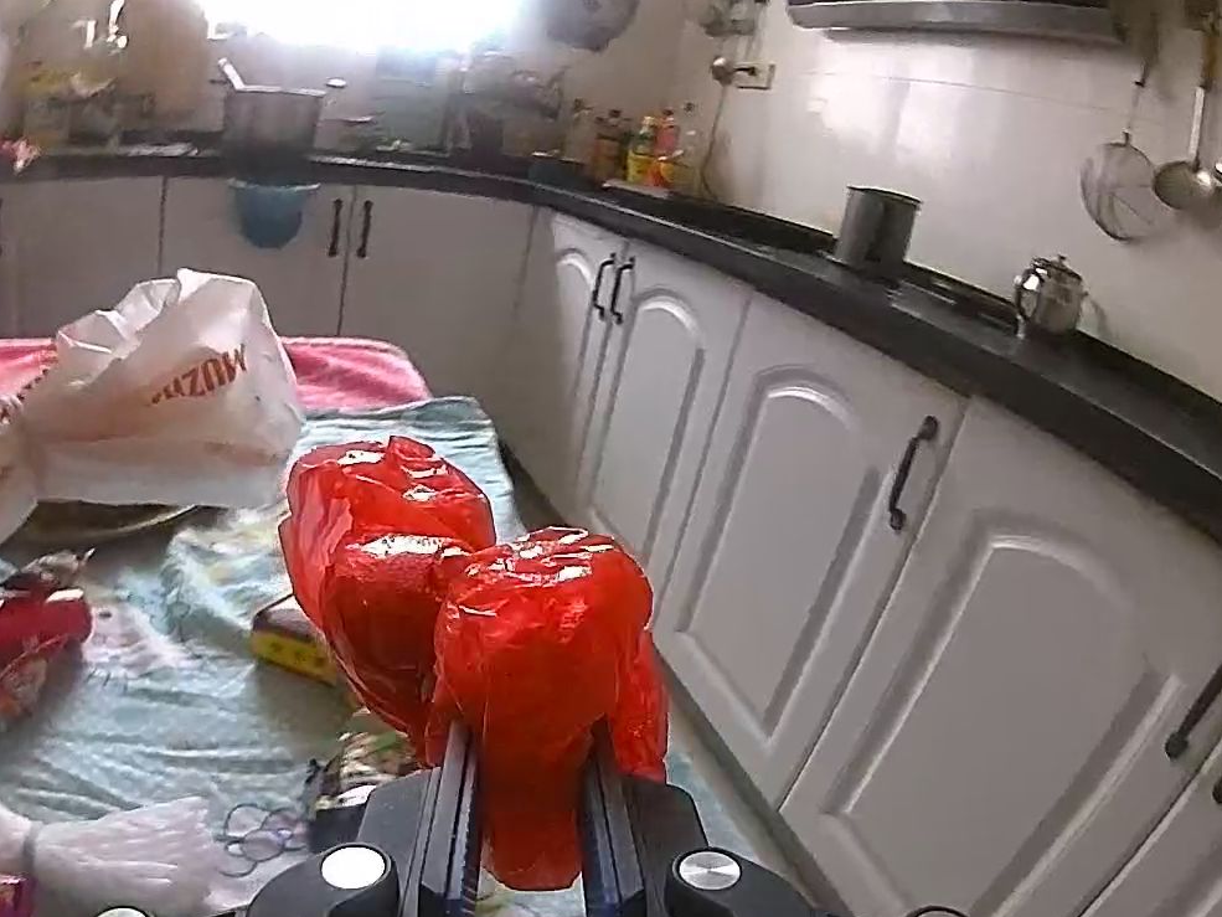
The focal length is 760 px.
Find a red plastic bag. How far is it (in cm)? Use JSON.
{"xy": [545, 647], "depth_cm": 10.4}
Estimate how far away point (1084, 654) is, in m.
0.530
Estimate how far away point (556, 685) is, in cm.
10.3
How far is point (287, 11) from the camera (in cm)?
162.3
